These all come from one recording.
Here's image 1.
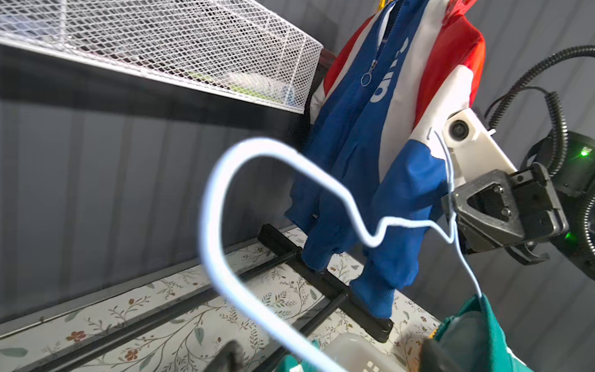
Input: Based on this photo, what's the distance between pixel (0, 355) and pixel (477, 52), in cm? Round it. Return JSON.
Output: {"answer_cm": 65}
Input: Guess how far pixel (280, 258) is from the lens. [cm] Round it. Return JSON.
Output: {"answer_cm": 66}
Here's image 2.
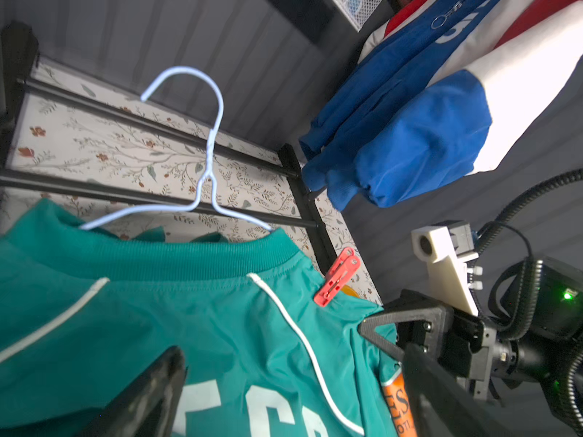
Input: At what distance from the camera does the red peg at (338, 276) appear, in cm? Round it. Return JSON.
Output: {"answer_cm": 23}
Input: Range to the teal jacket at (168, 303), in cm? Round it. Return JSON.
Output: {"answer_cm": 17}
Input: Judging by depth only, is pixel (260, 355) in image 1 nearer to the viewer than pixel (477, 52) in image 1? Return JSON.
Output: {"answer": false}
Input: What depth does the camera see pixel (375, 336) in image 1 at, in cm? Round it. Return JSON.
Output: {"answer_cm": 58}
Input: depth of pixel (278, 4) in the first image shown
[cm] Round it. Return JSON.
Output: {"answer_cm": 51}
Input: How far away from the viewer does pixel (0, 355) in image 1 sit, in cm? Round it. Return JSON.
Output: {"answer_cm": 37}
